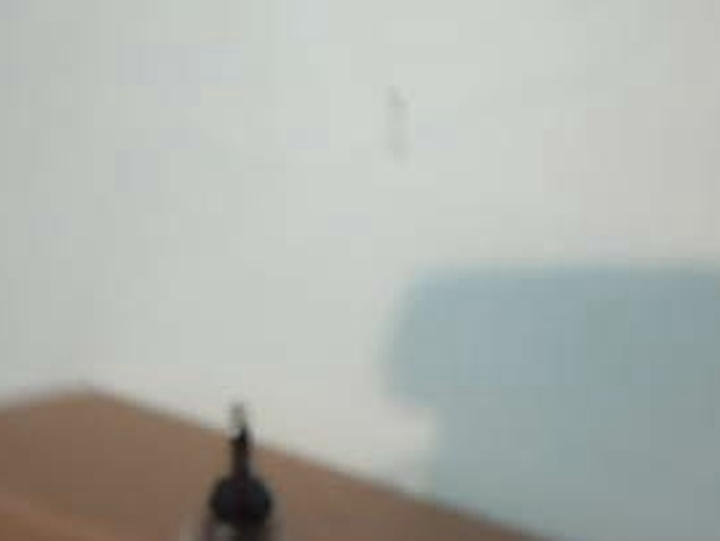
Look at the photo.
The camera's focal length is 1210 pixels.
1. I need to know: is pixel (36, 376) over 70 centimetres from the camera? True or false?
False.
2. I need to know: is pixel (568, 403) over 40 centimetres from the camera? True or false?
False.
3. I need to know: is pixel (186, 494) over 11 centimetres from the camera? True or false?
True.
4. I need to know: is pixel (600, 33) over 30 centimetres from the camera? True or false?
False.
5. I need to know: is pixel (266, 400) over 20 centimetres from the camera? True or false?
True.
